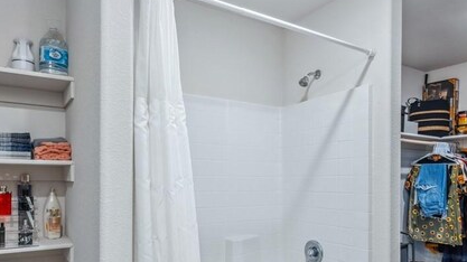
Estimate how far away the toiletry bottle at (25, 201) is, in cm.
173.0
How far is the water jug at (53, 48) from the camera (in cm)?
171.8
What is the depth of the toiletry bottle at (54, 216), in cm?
180.2
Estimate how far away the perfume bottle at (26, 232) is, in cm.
162.7
